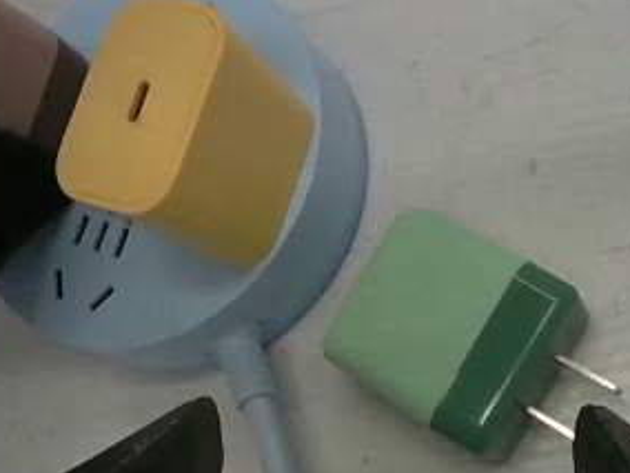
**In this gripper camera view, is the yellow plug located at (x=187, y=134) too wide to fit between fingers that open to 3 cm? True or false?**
True.

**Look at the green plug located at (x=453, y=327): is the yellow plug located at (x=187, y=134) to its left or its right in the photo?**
Left.

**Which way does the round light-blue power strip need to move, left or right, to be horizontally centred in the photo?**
Right.

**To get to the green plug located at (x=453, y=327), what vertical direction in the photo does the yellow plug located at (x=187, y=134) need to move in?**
Down.

